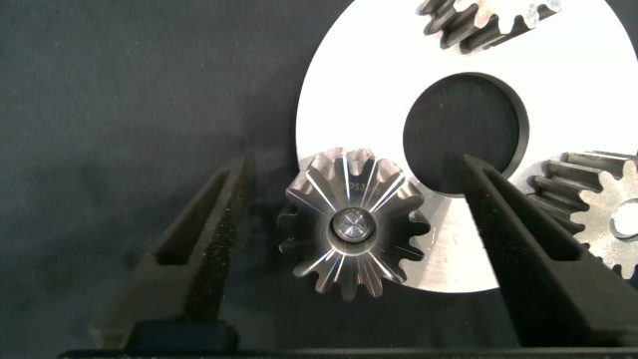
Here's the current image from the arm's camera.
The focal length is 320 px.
Operator: I need to know: is the point at column 68, row 170 nearer the camera than the larger gear at column 355, row 223 is?
A: No
B: Yes
Robot: A
Operator: I need to know if the round white plate at column 559, row 70 is closer than 27 centimetres to the camera.
A: No
B: Yes
Robot: B
Operator: If I'm looking through this camera, how far away is the point at column 278, row 180?
A: 14 centimetres
B: 23 centimetres
C: 37 centimetres
Robot: A
Operator: Is it more than 18 centimetres from the camera to the point at column 416, row 75?
A: Yes
B: No
Robot: B
Operator: Measure how far the round white plate at column 559, row 70 and the larger gear at column 355, row 223 are from each other.
A: 10 centimetres
B: 18 centimetres
Robot: A
Operator: What depth does the camera see the point at column 430, row 39 at?
A: 12 centimetres
B: 7 centimetres
Robot: A
